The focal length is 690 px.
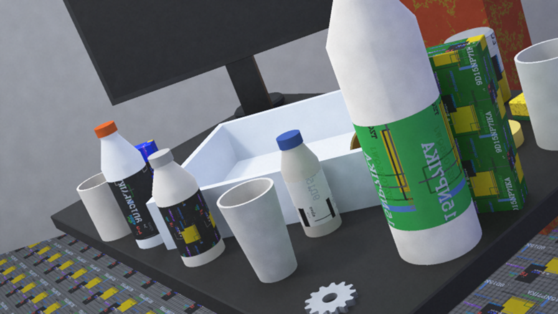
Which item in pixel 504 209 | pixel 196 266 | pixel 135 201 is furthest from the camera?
pixel 135 201

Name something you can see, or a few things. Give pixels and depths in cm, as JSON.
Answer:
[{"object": "bottle", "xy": [184, 210], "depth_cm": 86.0}, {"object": "mug", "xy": [103, 208], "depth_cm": 107.1}, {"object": "monitor", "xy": [190, 41], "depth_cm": 131.7}, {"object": "cup", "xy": [260, 228], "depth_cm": 74.2}]

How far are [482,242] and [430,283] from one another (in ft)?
0.25

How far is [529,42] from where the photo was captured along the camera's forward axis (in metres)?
2.27

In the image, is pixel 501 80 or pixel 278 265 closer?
pixel 278 265

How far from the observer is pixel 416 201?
0.66 meters

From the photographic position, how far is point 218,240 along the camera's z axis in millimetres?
893

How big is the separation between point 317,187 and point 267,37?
556 millimetres

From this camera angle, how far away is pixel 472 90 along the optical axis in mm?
684

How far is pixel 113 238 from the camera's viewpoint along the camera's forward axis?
42.85 inches

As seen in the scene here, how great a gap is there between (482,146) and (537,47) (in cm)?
20.9

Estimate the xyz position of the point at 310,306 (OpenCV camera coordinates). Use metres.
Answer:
(0.031, 0.148, 0.682)

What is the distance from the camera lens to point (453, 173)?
26.13 inches

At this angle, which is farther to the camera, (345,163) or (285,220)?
(285,220)

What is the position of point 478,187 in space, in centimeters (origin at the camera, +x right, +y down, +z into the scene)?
(21.1, 3.3, 73.0)

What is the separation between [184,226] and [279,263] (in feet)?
0.53

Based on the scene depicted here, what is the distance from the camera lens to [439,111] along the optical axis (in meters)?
0.65

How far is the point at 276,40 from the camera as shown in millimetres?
1304
